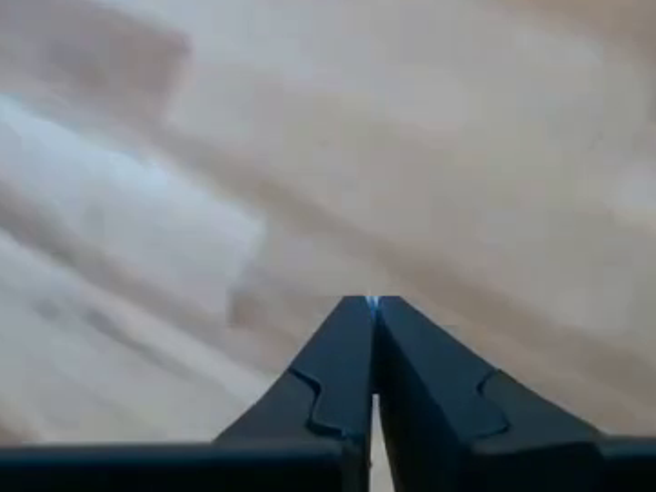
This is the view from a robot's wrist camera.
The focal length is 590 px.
Input: Report the depth value at the point at (469,236).
Output: Approx. 0.167 meters
Input: Distance from camera: which is greater, the point at (320,60) or the point at (522,409)?
Output: The point at (320,60)
Input: What distance separates the point at (469,236) from the point at (522,409)?
Output: Approx. 0.104 meters
Input: How far away does the point at (304,305) sit from the point where this was shot?
Output: Approx. 0.176 meters
